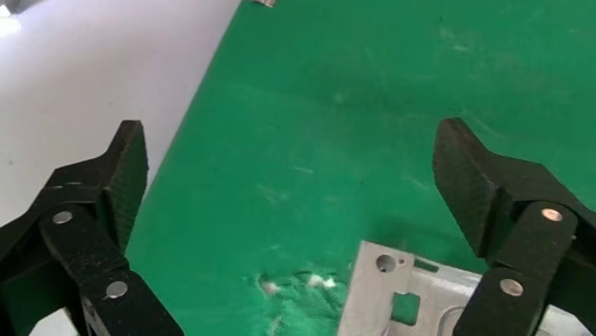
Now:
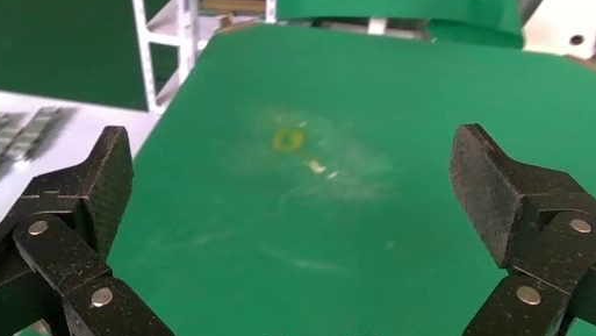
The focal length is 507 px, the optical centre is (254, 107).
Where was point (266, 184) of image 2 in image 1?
out of view
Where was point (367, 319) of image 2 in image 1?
out of view
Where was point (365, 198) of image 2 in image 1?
out of view
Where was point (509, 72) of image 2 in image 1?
out of view
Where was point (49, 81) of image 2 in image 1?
out of view
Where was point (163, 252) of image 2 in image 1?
out of view
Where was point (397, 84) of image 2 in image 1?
out of view
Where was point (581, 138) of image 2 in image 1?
out of view
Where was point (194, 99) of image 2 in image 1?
out of view
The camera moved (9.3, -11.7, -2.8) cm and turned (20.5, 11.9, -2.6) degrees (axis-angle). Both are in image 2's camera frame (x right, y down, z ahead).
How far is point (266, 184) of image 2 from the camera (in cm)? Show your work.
Same point in image 1: out of view, so can't triangulate
Estimated depth ≈ 51.8 cm
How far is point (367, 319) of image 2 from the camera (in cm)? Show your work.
Same point in image 1: out of view, so can't triangulate
Estimated depth ≈ 39.6 cm
